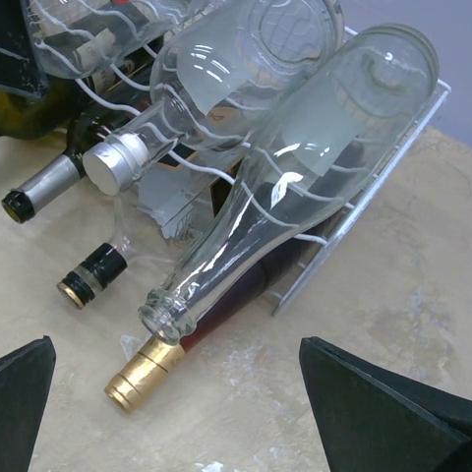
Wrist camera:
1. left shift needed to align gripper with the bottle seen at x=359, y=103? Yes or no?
no
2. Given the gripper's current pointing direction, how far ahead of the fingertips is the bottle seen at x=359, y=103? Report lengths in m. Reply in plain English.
Along the tool axis, the bottle seen at x=359, y=103 sits beyond the tool tip by 0.200 metres.
